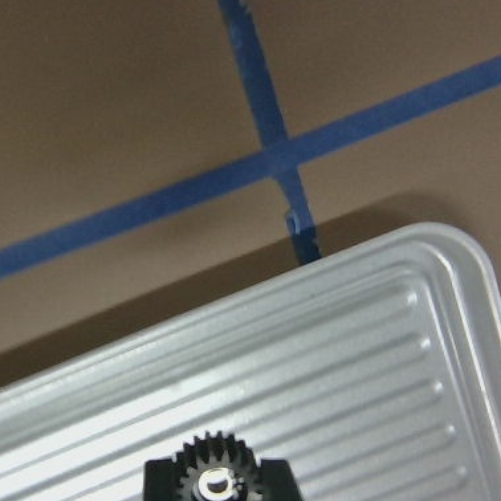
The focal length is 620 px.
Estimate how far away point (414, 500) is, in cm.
25.2
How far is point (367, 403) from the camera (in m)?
0.242
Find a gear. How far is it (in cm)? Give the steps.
Position in the image: (216, 469)
Edges: (178, 485), (260, 485)
Apparent size = 260 − 178 = 82 px
Actual size ≈ 1.9 cm
Distance = focal length × actual size ÷ apparent size = 620 × 1.9 ÷ 82 = 14.4 cm
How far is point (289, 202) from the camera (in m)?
0.225
